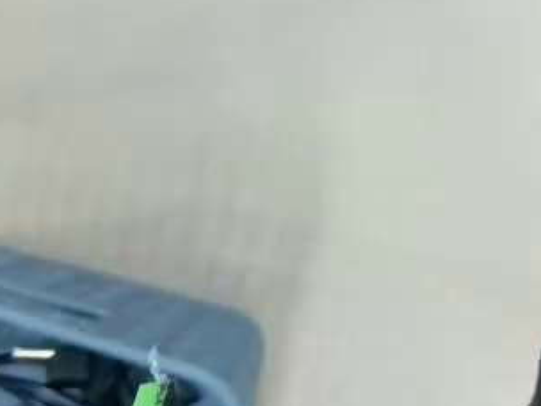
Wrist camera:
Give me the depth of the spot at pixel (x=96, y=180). 337 mm
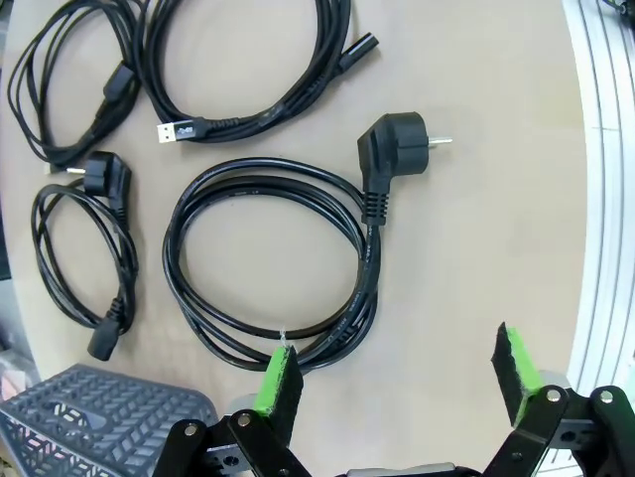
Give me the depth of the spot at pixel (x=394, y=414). 256 mm
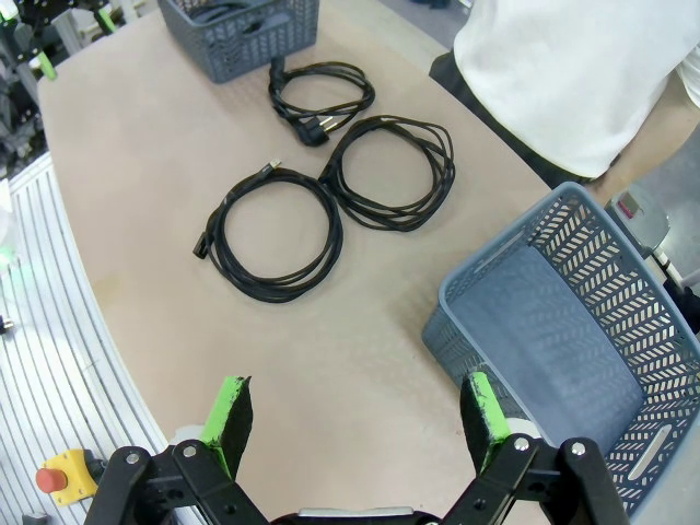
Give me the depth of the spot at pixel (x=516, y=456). 87 mm
